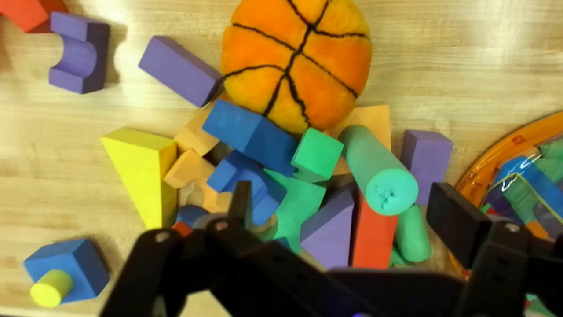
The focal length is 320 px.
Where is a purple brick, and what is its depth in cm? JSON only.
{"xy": [178, 73], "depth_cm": 33.1}
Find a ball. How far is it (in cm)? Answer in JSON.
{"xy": [296, 66], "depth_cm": 25.2}
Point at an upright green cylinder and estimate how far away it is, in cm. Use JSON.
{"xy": [373, 167], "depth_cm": 23.7}
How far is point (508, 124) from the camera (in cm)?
36.1
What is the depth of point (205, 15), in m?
0.344
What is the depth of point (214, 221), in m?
0.115
